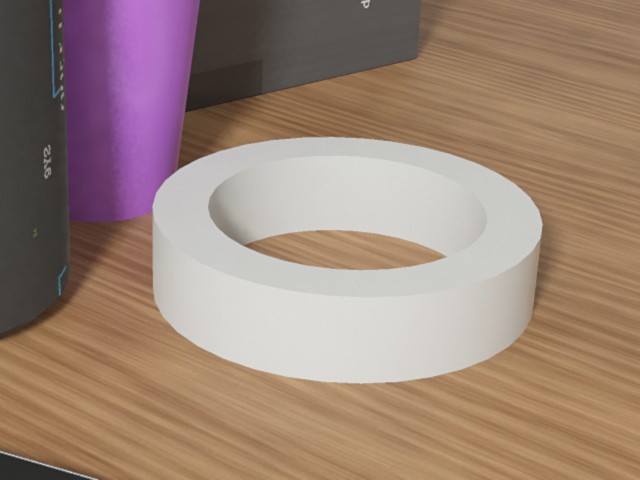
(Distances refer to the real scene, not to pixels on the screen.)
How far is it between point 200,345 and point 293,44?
0.658 ft

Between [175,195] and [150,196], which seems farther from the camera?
[150,196]

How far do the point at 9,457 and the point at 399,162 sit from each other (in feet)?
0.544

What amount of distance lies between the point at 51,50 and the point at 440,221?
0.131 metres

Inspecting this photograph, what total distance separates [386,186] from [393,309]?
0.287 ft

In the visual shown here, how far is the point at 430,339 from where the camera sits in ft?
1.290

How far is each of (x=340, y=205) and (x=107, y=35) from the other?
8.6 centimetres

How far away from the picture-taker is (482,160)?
0.531 metres

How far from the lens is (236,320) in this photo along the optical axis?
1.297 ft

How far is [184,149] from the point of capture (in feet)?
1.735

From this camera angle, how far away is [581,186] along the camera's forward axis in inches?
20.26

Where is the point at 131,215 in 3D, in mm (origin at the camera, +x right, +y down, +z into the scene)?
(-57, -7, 477)

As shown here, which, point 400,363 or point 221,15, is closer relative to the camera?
point 400,363

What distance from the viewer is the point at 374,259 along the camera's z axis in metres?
0.458

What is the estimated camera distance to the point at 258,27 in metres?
0.567

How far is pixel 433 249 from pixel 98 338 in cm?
11.0

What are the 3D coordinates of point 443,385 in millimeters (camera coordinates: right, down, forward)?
(31, 36, 395)

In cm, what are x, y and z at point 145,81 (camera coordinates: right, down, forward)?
(-5.0, -4.6, 45.5)

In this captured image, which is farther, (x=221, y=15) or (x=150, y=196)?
(x=221, y=15)

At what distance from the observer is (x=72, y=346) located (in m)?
0.405

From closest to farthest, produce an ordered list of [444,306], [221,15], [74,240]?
[444,306]
[74,240]
[221,15]

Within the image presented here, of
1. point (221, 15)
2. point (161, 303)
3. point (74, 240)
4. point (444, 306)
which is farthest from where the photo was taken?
point (221, 15)

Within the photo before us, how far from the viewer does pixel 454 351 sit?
39.9cm
